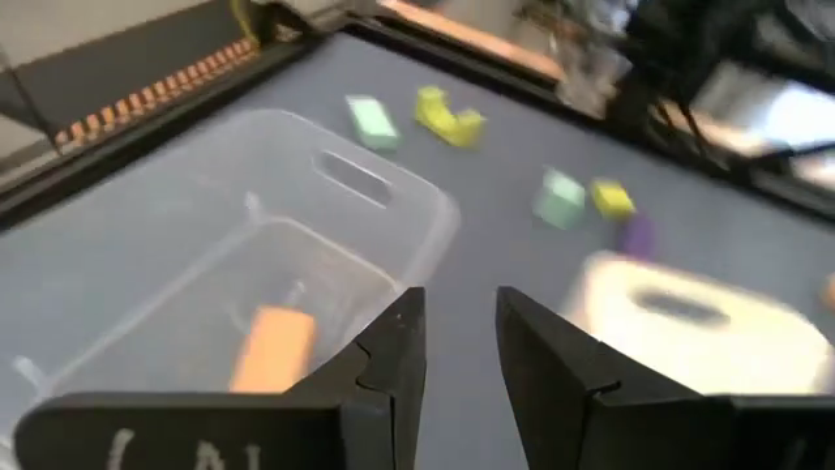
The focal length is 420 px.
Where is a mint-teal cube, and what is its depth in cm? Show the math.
Position in the image: (561, 200)
Opposite edges: (549, 222), (571, 179)
Apparent size = sqrt((571 - 549)**2 + (222 - 179)**2) = 48 px
Physical size ~ 4.1 cm
Distance from the camera = focal length * physical size / apparent size = 420 * 4.1 / 48 = 35.9 cm
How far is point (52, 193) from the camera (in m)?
0.260
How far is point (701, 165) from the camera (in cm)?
48.4
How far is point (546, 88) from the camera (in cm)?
51.4
